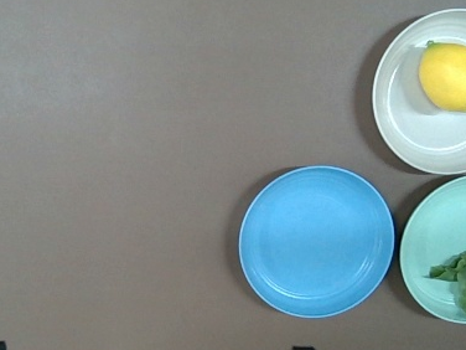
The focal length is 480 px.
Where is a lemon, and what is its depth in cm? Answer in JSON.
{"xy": [452, 73], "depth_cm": 54.1}
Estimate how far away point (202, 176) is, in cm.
61.9
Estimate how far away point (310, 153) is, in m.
0.62
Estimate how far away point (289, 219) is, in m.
0.62
